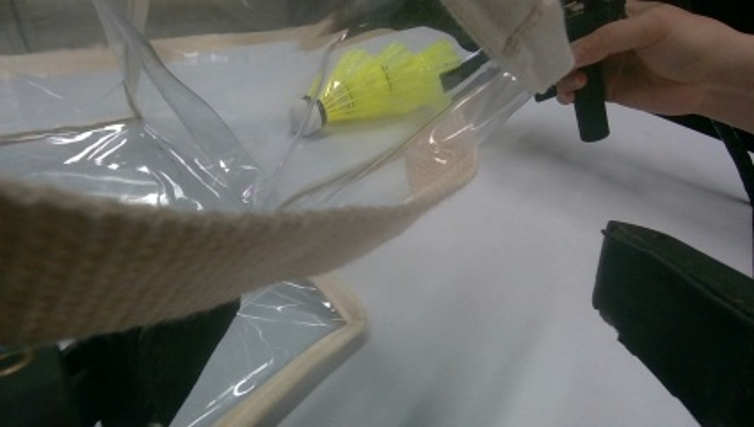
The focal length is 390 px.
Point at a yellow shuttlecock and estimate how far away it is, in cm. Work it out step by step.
Position in the image: (383, 84)
Edge pixels: (367, 54), (381, 116)
Apparent size = sqrt((381 - 367)^2 + (116 - 54)^2) = 64 px
Actual size ≈ 5.6 cm
Distance from the camera = focal length * actual size / apparent size = 390 * 5.6 / 64 = 34.1 cm
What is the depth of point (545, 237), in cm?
25.7
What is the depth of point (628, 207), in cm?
31.0
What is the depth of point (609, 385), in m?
0.177
